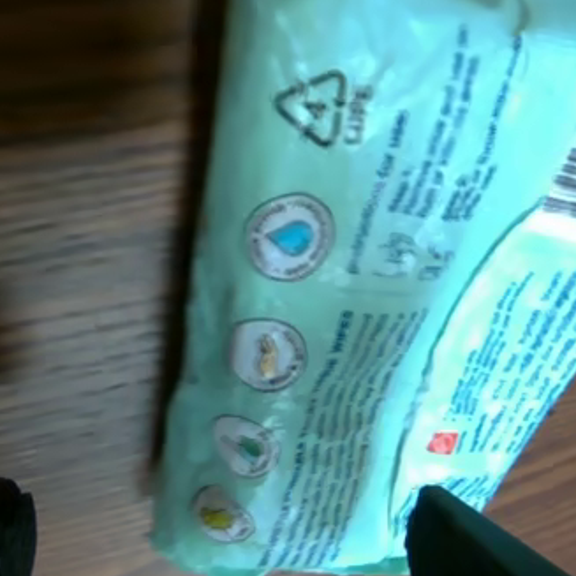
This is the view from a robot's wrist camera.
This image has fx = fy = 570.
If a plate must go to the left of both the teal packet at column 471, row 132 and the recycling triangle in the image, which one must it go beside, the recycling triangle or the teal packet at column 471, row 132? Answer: The recycling triangle
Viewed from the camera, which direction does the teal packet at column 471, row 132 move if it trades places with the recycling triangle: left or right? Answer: Left
